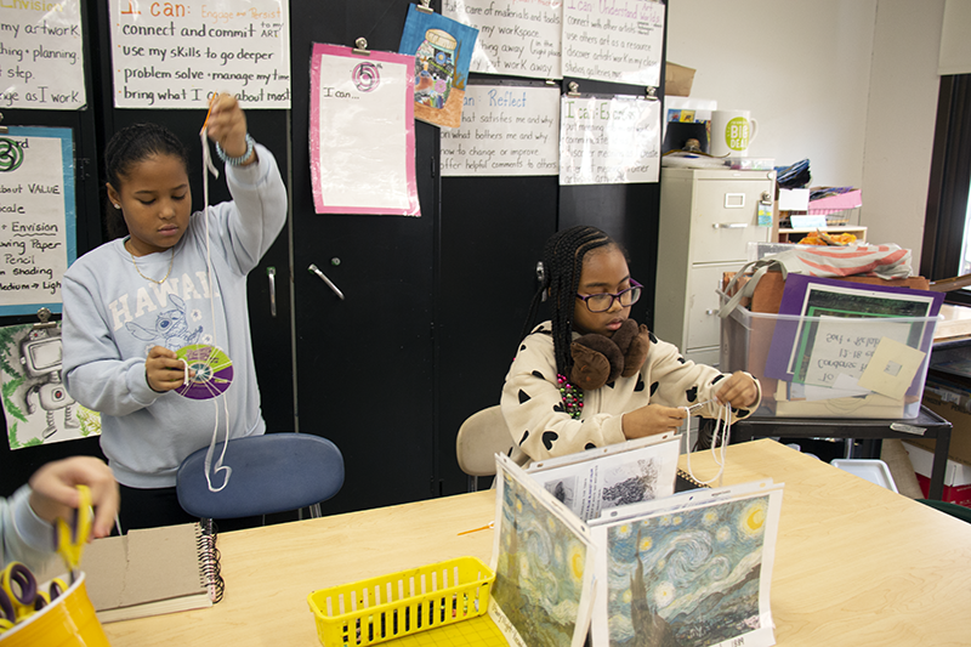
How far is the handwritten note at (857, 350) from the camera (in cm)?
189.6
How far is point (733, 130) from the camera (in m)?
3.047
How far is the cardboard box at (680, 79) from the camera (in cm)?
325.0
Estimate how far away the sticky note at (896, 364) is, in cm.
193.1
